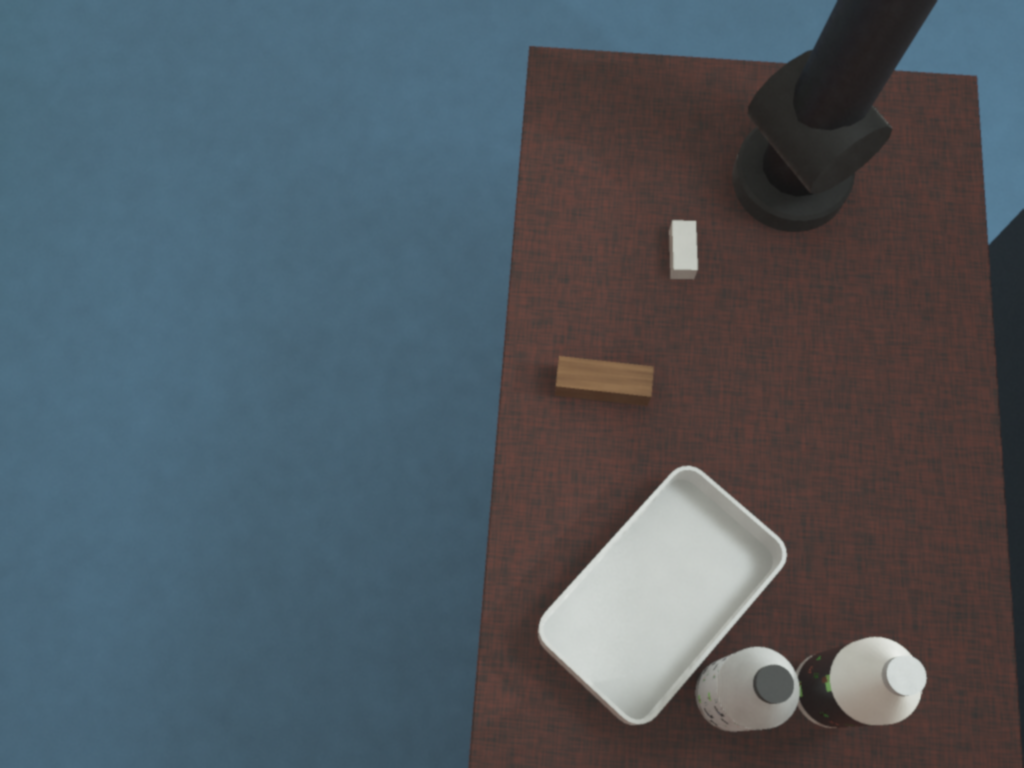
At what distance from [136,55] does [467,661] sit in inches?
53.37

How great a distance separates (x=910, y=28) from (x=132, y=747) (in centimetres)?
155.5

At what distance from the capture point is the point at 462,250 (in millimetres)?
2055

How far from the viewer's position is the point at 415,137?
213.1 cm

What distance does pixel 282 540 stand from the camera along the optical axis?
6.172 feet

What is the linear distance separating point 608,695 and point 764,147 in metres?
0.600

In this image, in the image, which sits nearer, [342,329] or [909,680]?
[909,680]

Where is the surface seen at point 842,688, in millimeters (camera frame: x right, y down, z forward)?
(270, 249, 897)

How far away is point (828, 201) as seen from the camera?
1169 millimetres

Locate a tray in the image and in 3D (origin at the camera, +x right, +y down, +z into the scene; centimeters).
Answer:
[661, 595], at (14.6, 20.6, 106.8)

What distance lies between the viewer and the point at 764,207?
1169 mm

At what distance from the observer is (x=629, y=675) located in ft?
3.427

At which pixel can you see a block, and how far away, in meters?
[683,250], 1.162 meters

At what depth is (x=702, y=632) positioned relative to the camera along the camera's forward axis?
3.469ft

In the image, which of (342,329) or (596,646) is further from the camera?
(342,329)

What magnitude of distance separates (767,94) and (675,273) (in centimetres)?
20.4

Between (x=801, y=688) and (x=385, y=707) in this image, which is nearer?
(x=801, y=688)

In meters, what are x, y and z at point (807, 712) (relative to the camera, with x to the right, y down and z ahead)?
(0.275, 0.305, 1.019)

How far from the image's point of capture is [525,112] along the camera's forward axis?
124.2 centimetres
